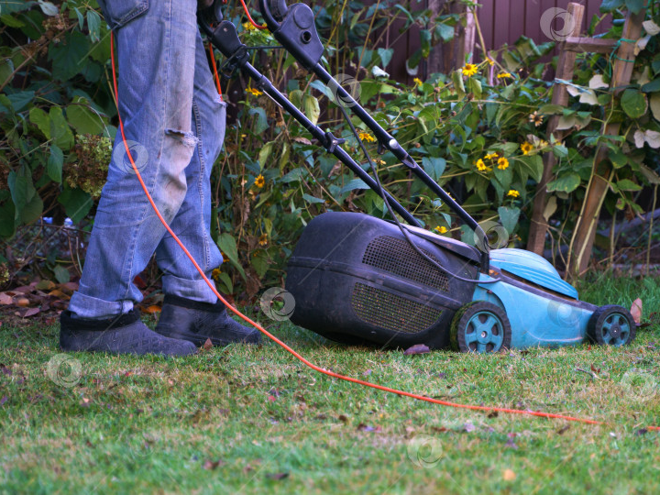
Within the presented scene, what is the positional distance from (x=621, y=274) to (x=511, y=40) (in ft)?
7.37

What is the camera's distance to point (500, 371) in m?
4.11

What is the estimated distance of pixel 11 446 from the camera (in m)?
2.77

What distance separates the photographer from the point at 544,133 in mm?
7254

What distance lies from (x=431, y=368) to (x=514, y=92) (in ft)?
10.5

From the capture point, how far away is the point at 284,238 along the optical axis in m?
6.87

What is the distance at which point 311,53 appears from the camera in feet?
14.3

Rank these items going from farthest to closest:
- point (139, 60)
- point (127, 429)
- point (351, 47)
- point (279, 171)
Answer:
point (351, 47), point (279, 171), point (139, 60), point (127, 429)

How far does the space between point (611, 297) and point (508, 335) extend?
6.32 ft

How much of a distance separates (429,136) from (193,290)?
230 centimetres

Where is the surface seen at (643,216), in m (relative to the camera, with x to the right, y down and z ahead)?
(1.75, -0.17, 8.06)

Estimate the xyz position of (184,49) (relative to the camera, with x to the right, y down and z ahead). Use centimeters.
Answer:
(-42, -57, 417)

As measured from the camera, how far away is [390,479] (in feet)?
7.73

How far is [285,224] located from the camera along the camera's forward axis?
21.2ft

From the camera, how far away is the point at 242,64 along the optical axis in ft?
15.1

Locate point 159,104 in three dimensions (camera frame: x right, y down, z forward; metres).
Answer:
(-0.49, -0.41, 4.17)

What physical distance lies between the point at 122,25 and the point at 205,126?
2.53 ft

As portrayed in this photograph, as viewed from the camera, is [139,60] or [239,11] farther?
[239,11]

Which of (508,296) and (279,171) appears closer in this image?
(508,296)

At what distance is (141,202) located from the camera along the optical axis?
4.24 metres

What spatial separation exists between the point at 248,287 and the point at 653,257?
11.0 feet

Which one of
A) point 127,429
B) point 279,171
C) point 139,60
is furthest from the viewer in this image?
point 279,171
